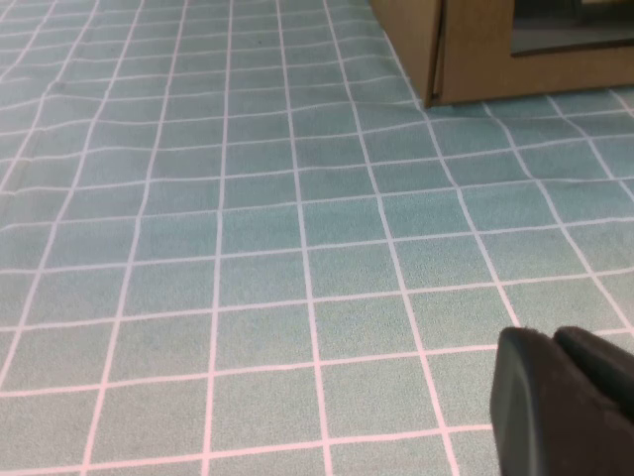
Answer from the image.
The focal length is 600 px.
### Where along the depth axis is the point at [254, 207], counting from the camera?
0.359 meters

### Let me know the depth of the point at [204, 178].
0.385 meters

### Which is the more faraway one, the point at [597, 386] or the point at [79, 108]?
the point at [79, 108]

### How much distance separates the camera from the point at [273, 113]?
0.444 meters

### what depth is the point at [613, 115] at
0.416 meters

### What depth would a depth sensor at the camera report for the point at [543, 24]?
0.404 meters

